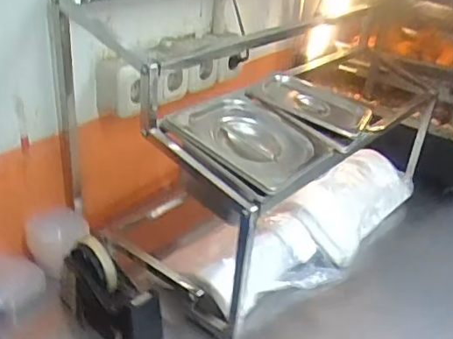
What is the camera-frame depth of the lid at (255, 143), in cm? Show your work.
Edge pixels: (160, 123), (330, 155)
True span across the line of sight ≈ 22.7 cm
Span in the image = √((330 − 160)² + (155 − 123)²) = 173 px
Focal length ≈ 540 px
Depth = focal length × true span ÷ span in the image = 540 × 22.7 ÷ 173 = 70.9 cm
